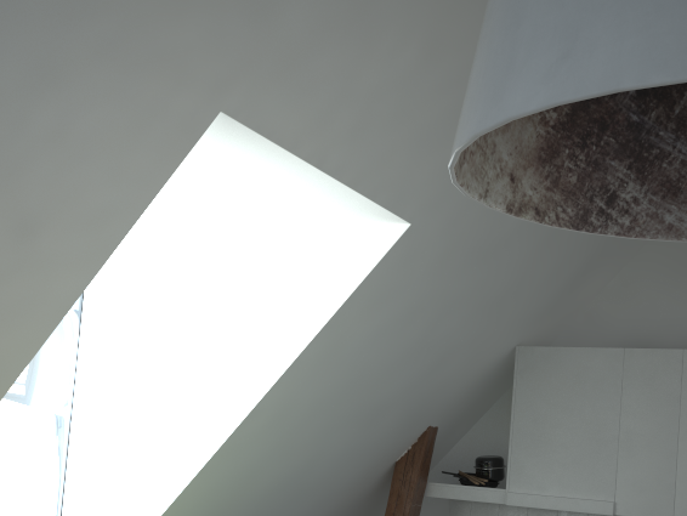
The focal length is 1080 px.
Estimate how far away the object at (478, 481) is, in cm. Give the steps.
Endpoints: (452, 476), (498, 486)
Physical span ≈ 28.1 cm
Span in the image = sqrt((498 - 452)^2 + (486 - 476)^2) = 47 px
Distance = focal length * physical span / span in the image = 1080 * 28.1 / 47 = 645.7 cm
